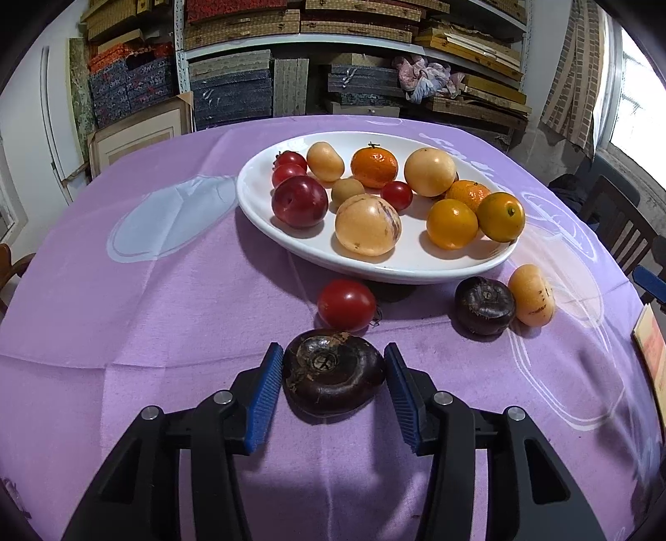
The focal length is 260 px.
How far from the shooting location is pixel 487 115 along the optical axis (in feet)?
3.465

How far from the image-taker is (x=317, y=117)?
1.719 feet

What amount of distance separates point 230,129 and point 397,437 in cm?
58.6

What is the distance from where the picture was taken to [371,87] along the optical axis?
3.405 feet

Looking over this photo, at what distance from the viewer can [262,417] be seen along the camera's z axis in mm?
79

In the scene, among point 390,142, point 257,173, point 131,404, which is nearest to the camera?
point 131,404

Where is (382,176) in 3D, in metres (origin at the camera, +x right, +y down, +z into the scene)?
(0.046, -0.089, 0.230)

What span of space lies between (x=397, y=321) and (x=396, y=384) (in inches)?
2.43

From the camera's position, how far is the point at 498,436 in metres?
0.058

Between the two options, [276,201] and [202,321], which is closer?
[202,321]

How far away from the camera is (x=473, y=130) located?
45.17 inches

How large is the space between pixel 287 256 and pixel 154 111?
1.281m

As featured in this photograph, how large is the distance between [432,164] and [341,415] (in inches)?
7.58

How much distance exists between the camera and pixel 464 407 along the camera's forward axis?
0.067 m

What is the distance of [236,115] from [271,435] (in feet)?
4.424

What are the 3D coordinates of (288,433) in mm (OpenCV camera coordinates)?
(-22, 78, 105)

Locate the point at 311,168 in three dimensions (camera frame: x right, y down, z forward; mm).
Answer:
(-22, -101, 240)

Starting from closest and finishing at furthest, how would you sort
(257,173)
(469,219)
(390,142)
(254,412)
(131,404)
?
1. (254,412)
2. (131,404)
3. (469,219)
4. (257,173)
5. (390,142)

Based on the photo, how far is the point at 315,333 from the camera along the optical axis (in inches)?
4.70

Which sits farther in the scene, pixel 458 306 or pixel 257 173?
pixel 257 173

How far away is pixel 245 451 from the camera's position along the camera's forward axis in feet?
0.194

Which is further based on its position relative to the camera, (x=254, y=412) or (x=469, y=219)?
(x=469, y=219)

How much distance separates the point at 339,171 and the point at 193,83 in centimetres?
122.9
